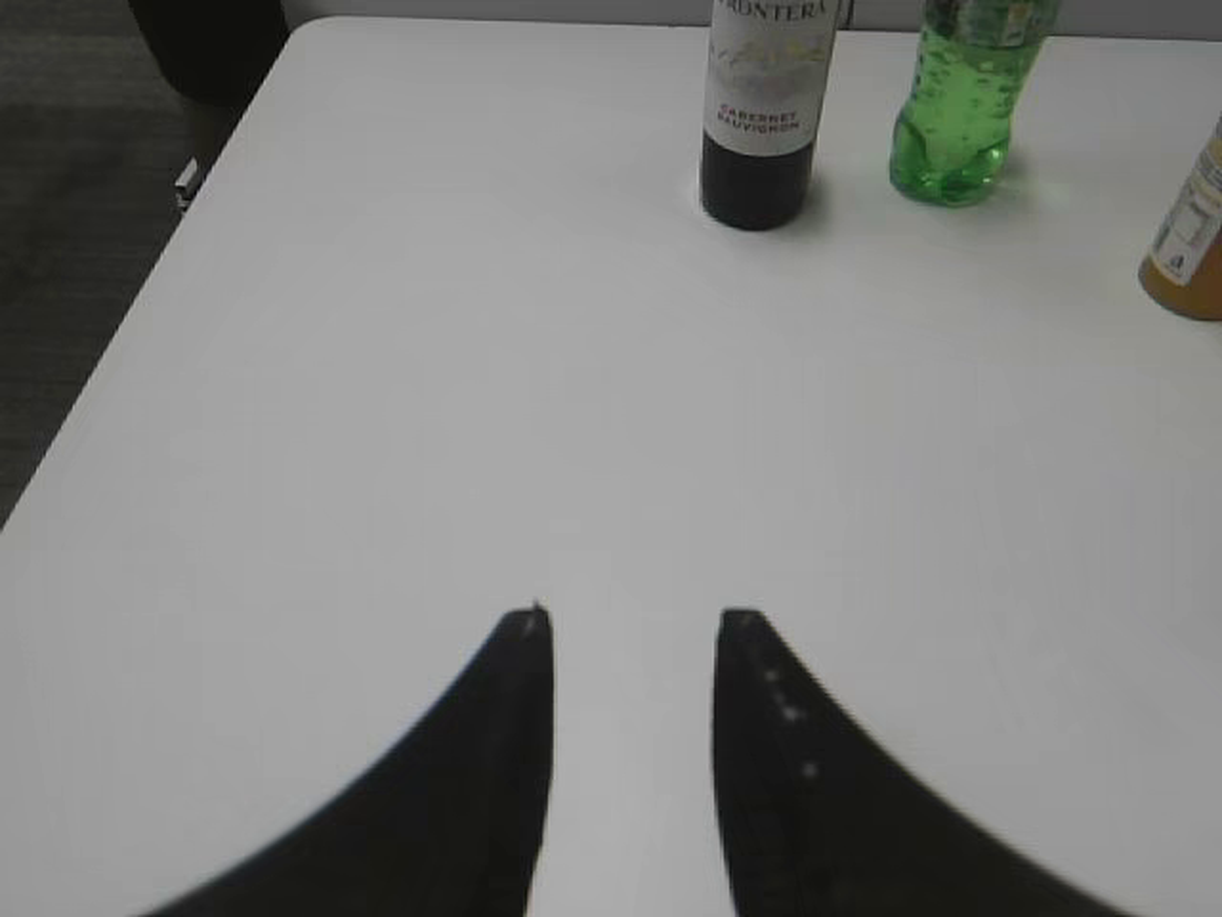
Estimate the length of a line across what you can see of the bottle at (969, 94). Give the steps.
Physical size ≈ 5.5 cm
Endpoints: (914, 81), (1014, 106)
Size in the image = √((1014 − 914)² + (106 − 81)²) = 103 px
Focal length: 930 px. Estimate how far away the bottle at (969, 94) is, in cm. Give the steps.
Depth = focal length × physical size / size in the image = 930 × 5.5 / 103 = 49.7 cm
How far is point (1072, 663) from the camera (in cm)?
36.9
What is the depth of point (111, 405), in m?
0.476
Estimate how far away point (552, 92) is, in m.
0.648
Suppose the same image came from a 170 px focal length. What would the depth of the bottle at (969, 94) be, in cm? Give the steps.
Depth = focal length × physical size / size in the image = 170 × 5.5 / 103 = 9.1 cm
